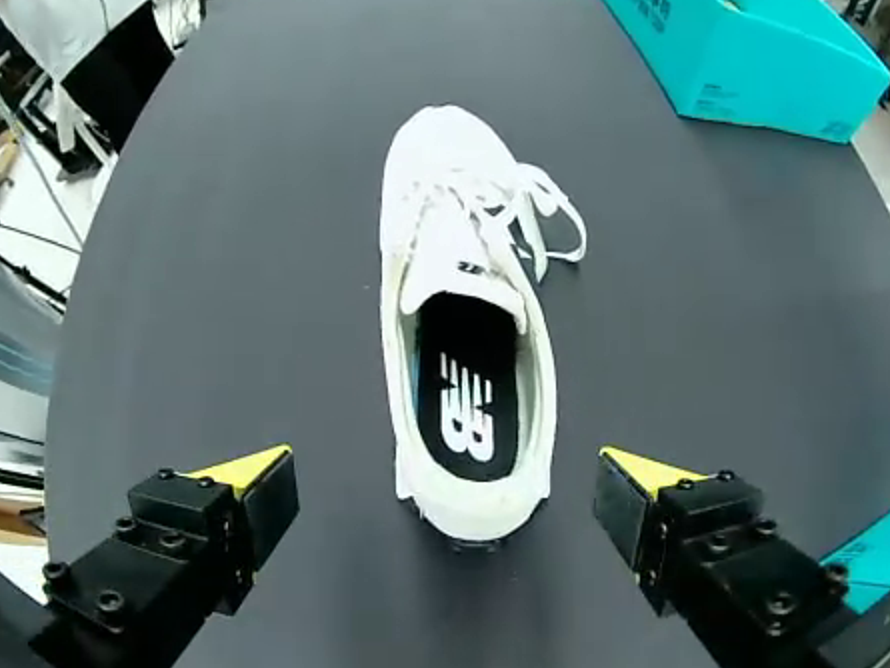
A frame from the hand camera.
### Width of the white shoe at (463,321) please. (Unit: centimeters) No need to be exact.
around 7 centimeters

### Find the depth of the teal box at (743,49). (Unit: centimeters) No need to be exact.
around 26 centimeters

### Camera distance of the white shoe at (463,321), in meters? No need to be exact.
around 0.24 meters

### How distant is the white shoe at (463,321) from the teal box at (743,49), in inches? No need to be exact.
around 14 inches

